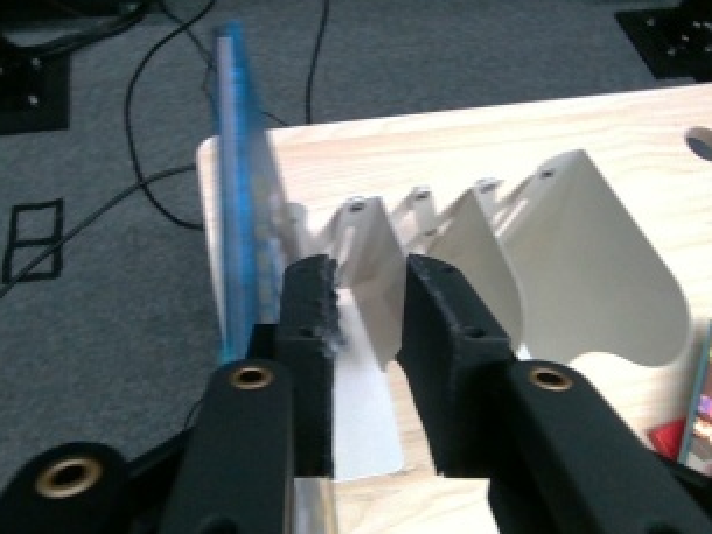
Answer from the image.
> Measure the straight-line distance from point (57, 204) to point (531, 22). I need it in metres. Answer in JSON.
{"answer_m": 1.538}
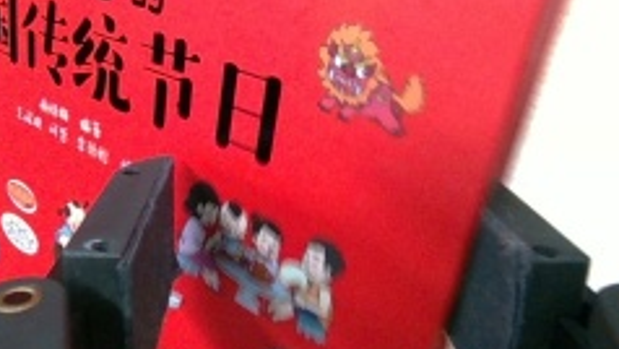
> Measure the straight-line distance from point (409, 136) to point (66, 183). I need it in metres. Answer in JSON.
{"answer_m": 0.088}
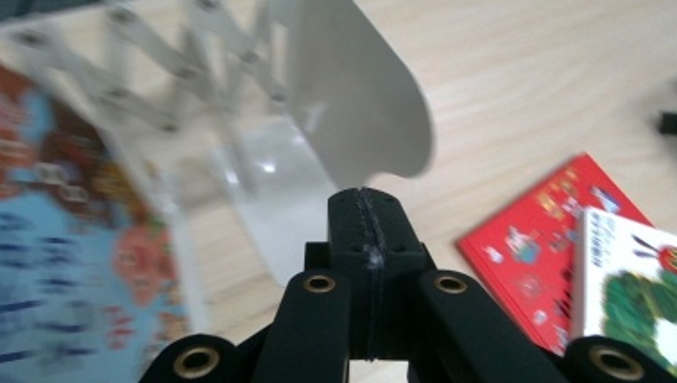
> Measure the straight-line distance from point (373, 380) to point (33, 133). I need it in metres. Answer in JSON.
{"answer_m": 0.266}
